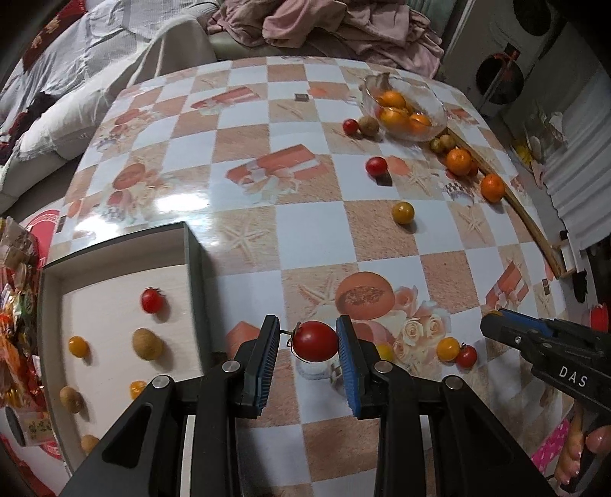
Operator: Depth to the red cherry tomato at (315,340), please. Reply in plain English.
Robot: About 0.11 meters.
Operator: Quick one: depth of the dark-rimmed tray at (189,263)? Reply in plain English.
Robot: It's 0.15 meters away.
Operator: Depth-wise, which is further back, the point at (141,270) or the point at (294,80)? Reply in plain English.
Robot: That would be the point at (294,80).
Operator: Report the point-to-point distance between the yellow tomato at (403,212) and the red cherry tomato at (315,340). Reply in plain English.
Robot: Around 0.16 meters, point to point.
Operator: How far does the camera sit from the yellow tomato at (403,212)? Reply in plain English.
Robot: 0.21 meters or so.
